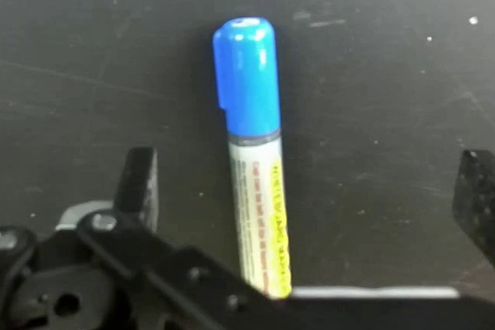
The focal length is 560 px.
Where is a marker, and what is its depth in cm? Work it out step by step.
Position in the image: (244, 53)
Opposite edges: (230, 160), (281, 156)
Size in the image = sqrt((281 - 230)^2 + (160 - 156)^2) = 51 px
Actual size ≈ 1.7 cm
Distance from the camera = focal length * actual size / size in the image = 560 * 1.7 / 51 = 18.7 cm
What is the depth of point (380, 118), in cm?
19.9
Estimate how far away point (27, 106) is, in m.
0.200
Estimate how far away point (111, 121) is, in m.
0.202
